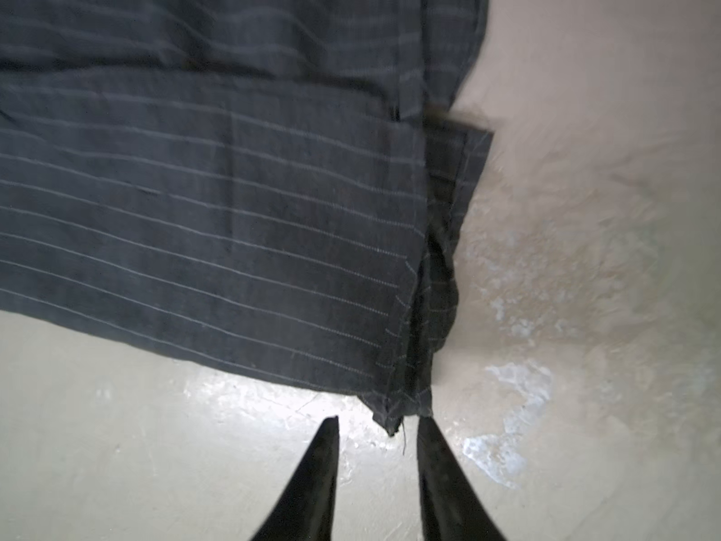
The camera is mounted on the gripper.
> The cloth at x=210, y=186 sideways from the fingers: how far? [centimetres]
6.7 to the left
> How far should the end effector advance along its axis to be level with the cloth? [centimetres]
6.5
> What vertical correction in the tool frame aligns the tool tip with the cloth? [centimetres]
5.9 up
